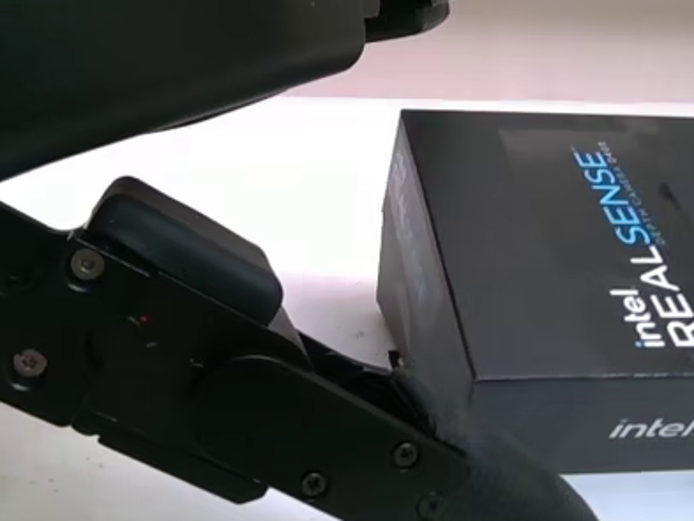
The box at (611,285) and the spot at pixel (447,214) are 4 cm apart.
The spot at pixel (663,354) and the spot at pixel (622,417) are 2 cm apart.
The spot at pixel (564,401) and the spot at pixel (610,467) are 4 cm apart.
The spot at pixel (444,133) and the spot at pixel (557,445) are 9 cm apart.
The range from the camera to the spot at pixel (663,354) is 15 cm.
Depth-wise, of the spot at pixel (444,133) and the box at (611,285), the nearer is the box at (611,285).
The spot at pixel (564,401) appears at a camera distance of 15 cm.
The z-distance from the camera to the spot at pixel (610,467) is 18 cm.
